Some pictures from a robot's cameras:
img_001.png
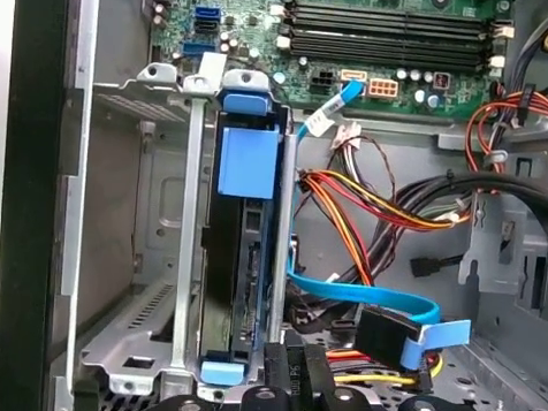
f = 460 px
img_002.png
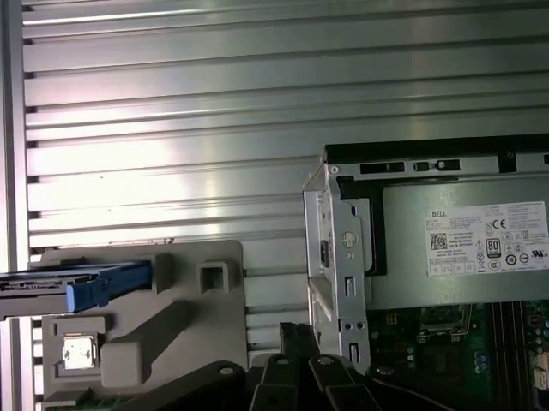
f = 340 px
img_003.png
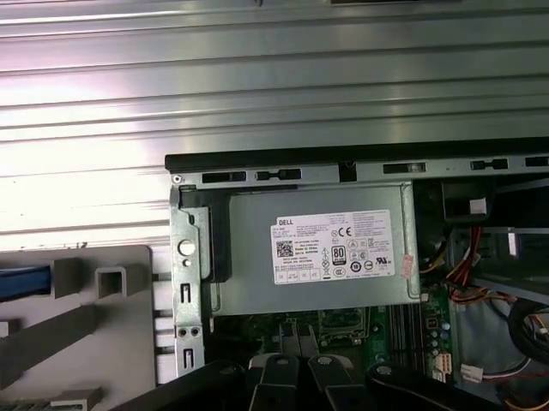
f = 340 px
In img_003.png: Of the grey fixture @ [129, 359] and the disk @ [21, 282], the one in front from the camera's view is the disk.
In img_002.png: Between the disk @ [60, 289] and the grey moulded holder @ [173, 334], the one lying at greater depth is the grey moulded holder.
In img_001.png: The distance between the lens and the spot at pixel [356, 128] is 315 millimetres.
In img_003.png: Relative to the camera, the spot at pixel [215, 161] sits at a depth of 206 millimetres.
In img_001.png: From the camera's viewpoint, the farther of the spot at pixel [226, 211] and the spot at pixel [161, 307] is the spot at pixel [161, 307].
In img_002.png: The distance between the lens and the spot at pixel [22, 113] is 378 millimetres.
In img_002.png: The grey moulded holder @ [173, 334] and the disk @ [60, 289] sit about 124 millimetres from each other.
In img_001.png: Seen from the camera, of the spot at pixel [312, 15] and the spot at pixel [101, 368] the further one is the spot at pixel [312, 15].
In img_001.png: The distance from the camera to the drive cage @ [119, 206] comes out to 284 millimetres.
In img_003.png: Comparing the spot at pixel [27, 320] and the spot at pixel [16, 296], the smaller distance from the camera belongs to the spot at pixel [16, 296].
